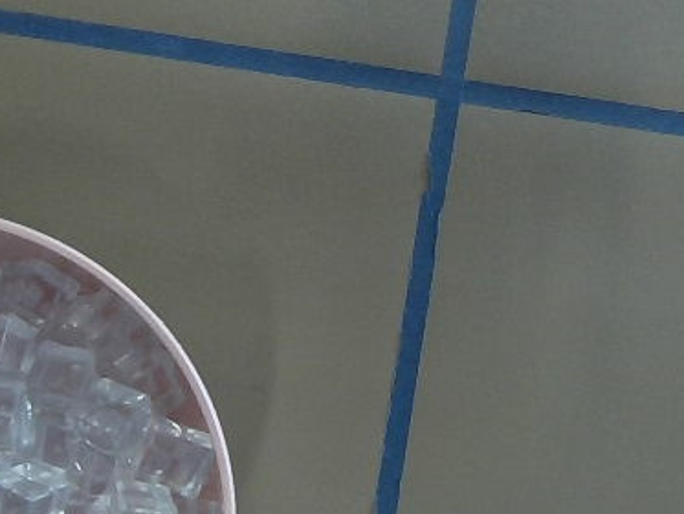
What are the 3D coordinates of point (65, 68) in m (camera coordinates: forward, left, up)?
(0.370, 0.118, 0.080)

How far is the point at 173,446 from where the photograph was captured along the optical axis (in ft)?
0.975

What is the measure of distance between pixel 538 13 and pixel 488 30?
22 mm

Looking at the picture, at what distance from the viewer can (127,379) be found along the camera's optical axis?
1.003 feet

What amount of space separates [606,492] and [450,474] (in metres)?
0.068

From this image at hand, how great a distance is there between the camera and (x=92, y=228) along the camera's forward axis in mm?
366

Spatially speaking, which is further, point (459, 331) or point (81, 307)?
point (459, 331)

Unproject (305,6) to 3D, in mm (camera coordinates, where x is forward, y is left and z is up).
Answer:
(370, 16, 107)

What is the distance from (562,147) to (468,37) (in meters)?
0.062

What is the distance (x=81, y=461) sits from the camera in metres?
0.305

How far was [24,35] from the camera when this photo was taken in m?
0.371

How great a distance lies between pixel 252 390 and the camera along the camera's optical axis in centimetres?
36.3

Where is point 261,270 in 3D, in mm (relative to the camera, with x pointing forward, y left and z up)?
(365, 35, -6)

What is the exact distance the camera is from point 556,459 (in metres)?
0.360

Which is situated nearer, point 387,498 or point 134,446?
point 134,446

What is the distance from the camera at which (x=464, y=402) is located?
0.362 meters

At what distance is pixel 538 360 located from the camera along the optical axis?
1.190 feet

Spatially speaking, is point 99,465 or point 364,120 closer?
point 99,465

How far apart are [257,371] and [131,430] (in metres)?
0.073

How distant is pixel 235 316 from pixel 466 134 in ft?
0.415

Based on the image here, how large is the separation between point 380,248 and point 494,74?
89 mm
